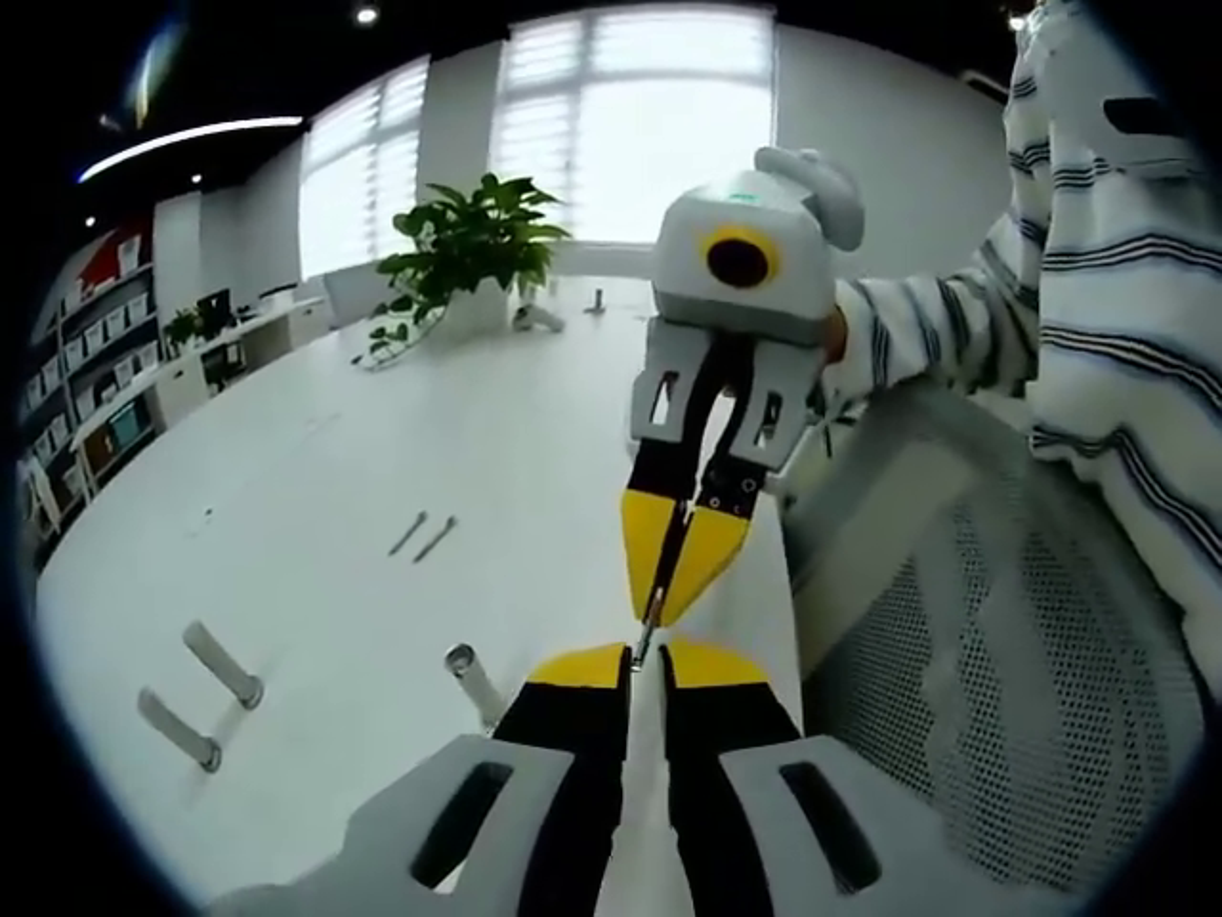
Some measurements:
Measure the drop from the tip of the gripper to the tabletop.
96 mm.
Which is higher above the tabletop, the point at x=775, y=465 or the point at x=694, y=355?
The point at x=694, y=355.
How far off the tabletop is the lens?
208 mm.
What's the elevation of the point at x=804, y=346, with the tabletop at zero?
170 mm.
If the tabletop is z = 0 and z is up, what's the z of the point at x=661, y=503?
118 mm.
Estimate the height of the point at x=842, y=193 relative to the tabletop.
238 mm.
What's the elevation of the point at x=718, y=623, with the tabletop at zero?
0 mm.
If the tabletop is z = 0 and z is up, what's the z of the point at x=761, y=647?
0 mm.
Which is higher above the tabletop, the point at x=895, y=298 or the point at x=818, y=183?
The point at x=818, y=183.
